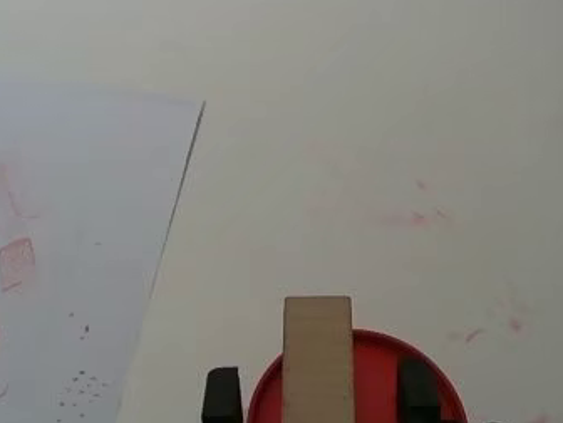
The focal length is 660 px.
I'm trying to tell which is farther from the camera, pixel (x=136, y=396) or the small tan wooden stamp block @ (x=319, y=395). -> pixel (x=136, y=396)
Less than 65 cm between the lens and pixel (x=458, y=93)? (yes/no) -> yes
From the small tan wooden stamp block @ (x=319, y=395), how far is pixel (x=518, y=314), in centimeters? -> 10.7 cm
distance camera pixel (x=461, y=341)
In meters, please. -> 0.225 m
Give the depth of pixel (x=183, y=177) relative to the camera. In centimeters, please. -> 26.0 cm
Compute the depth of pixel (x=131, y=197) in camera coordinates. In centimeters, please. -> 25.4 cm
